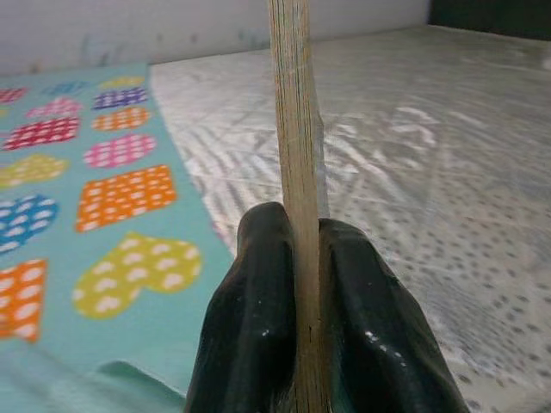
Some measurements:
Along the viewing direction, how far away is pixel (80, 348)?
29.4 centimetres

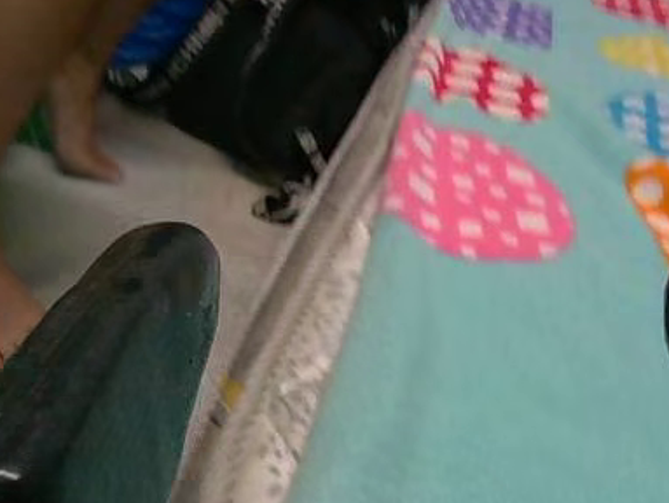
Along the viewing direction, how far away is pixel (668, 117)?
54.0 centimetres

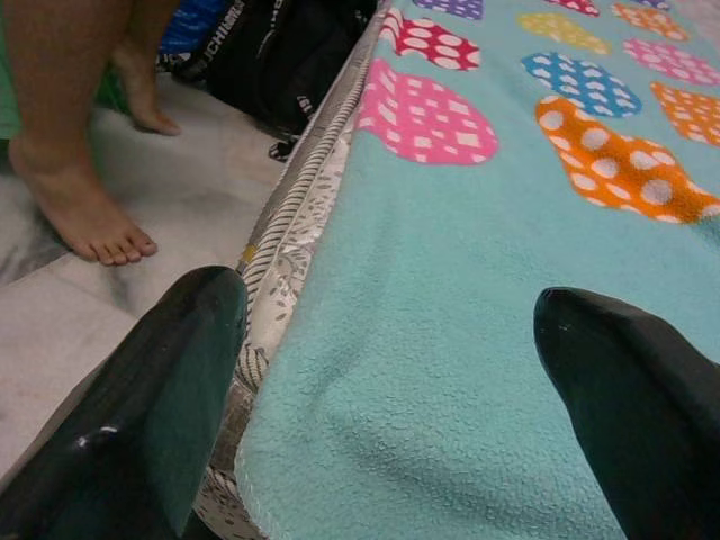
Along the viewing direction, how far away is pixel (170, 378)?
6.3 centimetres

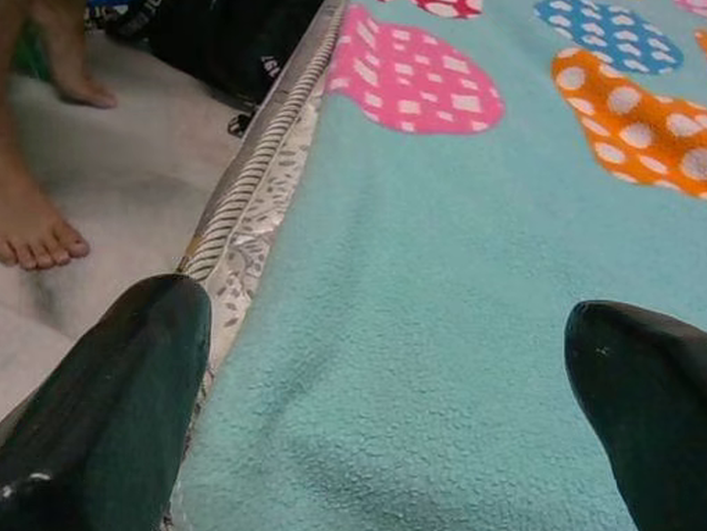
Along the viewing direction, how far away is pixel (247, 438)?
16.1 centimetres

